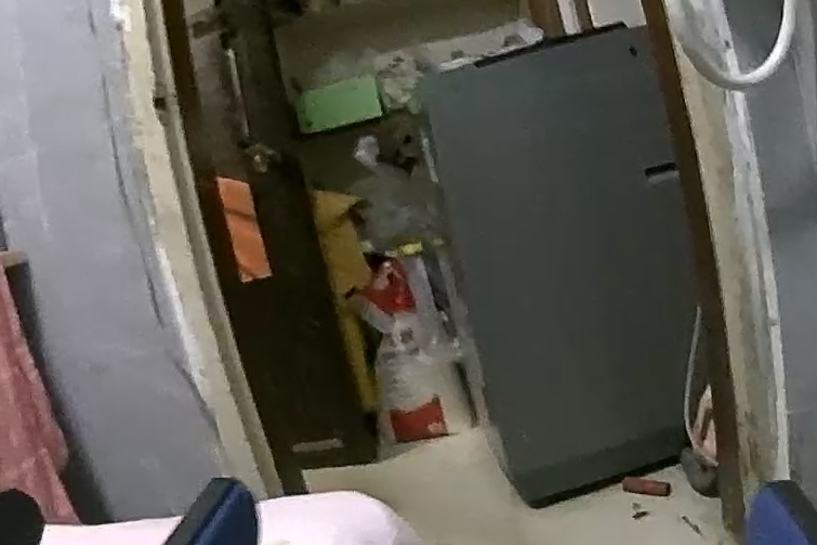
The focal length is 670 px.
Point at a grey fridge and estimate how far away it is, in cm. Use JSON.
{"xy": [552, 157], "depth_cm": 116.2}
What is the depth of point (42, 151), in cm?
72.4
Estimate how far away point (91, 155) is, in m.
0.737
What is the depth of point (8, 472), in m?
0.601
